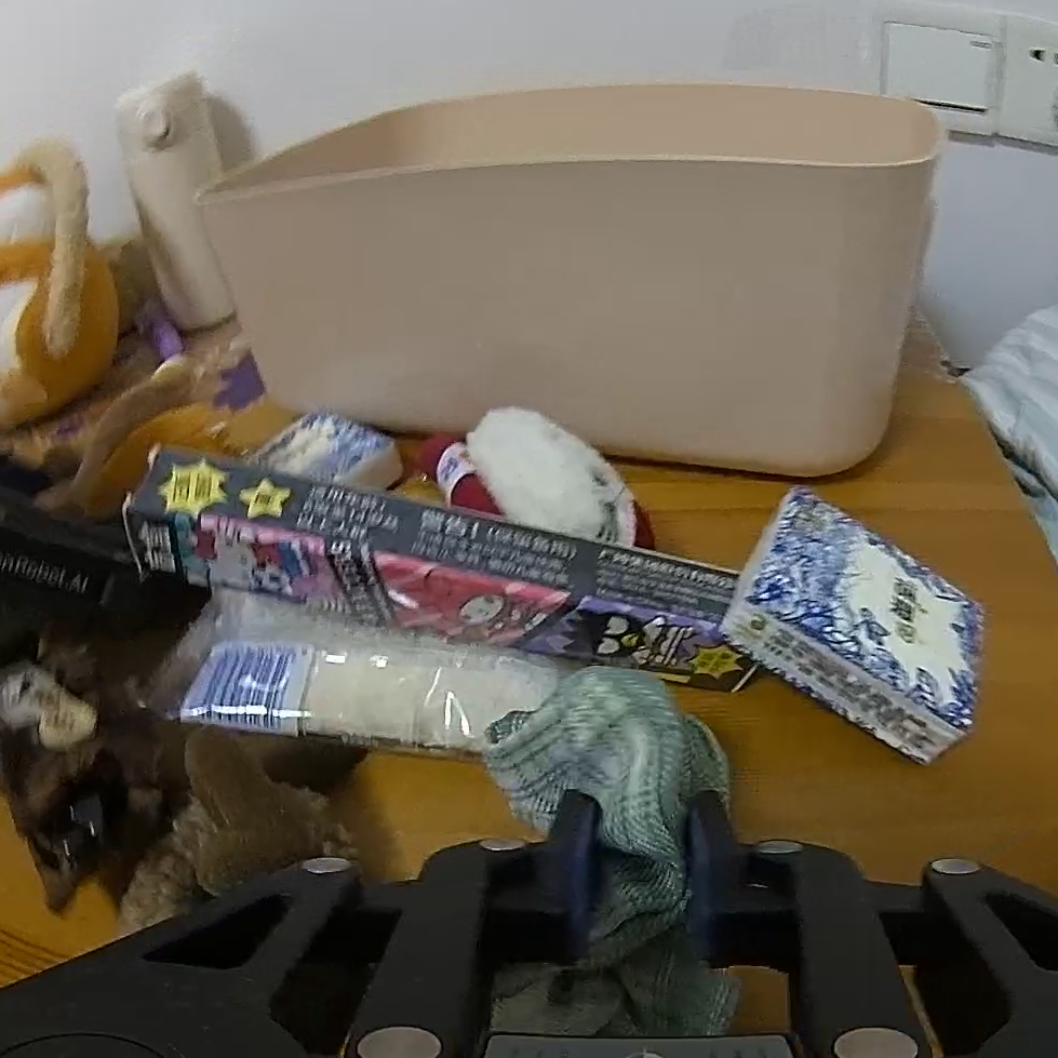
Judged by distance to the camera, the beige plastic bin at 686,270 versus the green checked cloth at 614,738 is farther.
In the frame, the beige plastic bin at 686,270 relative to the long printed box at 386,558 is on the right.
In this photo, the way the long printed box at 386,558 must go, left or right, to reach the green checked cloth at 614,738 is right.
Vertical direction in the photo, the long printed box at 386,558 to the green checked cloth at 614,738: down.
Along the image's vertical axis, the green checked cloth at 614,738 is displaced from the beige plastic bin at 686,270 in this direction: down.
